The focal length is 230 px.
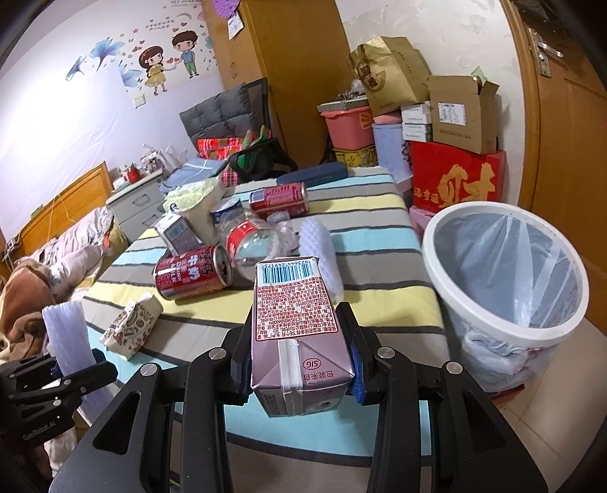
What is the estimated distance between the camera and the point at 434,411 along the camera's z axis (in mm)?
56

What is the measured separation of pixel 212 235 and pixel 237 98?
29.27 inches

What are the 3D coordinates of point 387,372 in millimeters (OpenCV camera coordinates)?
(30, 40, 66)

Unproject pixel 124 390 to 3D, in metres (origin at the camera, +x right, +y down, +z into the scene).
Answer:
(-0.057, 0.045, 0.050)

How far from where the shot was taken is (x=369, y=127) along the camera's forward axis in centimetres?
95.1

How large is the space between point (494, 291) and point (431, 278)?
201 mm

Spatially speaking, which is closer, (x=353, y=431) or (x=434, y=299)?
(x=353, y=431)

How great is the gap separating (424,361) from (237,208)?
0.281 metres

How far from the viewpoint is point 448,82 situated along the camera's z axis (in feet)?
1.629

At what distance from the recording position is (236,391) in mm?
63

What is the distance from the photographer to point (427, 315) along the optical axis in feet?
0.539

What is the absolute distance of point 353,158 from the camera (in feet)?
3.394

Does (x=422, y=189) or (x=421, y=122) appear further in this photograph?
(x=422, y=189)

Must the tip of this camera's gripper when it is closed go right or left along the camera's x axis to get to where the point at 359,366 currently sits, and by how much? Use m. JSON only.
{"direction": "right", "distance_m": 0.020}

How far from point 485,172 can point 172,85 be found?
1.918 meters

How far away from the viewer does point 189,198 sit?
469mm

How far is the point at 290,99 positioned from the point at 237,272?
39.30 inches

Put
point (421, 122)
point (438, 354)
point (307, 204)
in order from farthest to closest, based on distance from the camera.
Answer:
point (421, 122), point (307, 204), point (438, 354)

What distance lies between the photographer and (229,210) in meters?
0.303

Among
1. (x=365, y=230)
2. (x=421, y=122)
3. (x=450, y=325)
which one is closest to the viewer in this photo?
(x=450, y=325)

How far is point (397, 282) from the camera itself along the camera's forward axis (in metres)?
0.202

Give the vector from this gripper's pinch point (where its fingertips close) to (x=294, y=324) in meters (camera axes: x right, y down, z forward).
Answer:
(-0.002, -0.009, -0.043)

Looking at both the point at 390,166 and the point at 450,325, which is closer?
the point at 450,325

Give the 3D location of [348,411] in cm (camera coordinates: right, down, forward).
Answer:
(3.2, 10.3, 12.2)

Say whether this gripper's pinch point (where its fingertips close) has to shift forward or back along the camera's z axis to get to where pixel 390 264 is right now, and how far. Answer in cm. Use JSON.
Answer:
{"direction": "forward", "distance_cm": 9.4}

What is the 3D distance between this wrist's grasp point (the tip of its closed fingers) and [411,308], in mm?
105

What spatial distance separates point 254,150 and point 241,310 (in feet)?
2.401
